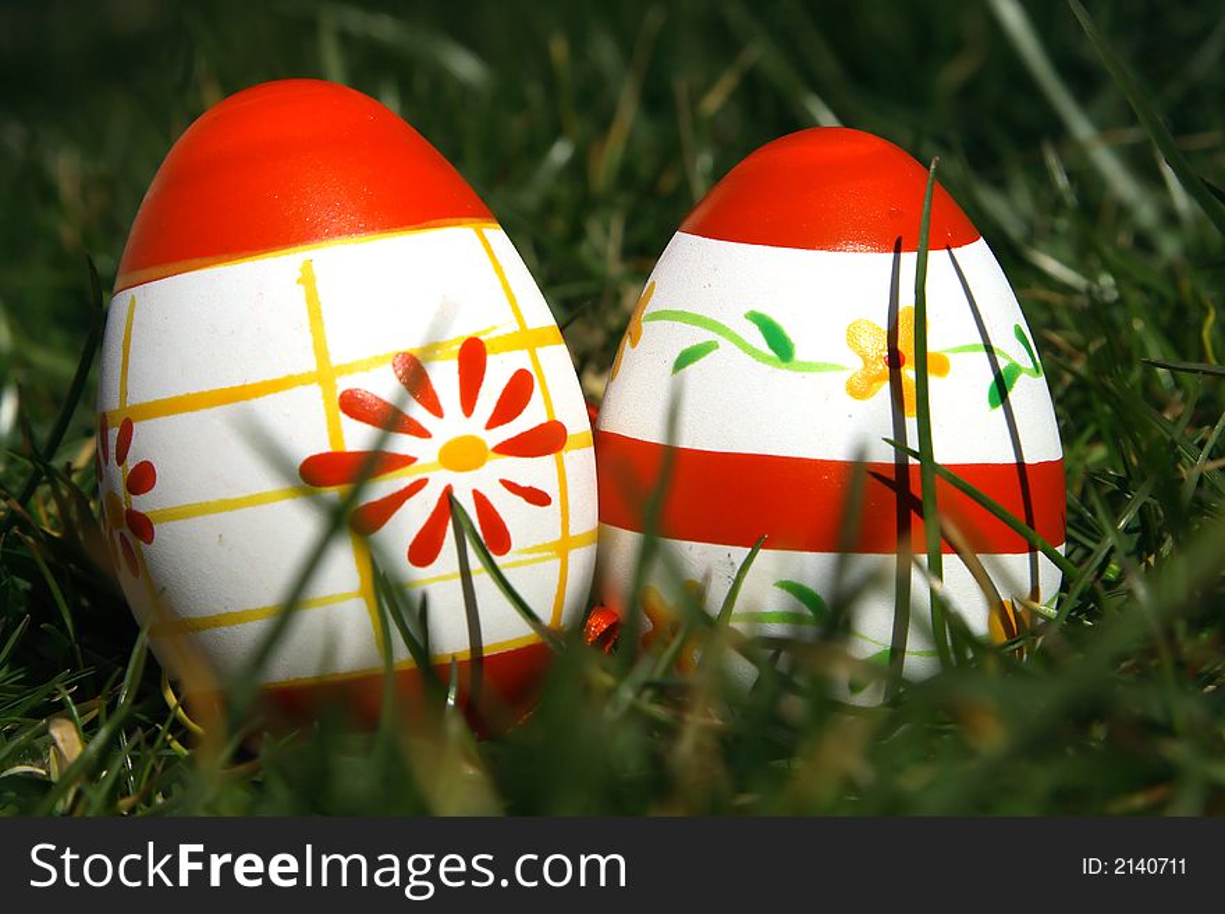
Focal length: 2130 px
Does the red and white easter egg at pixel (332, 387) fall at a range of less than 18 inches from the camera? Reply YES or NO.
YES.
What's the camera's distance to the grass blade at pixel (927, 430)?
19.0 centimeters.
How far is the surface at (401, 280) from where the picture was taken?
19.3 centimeters.
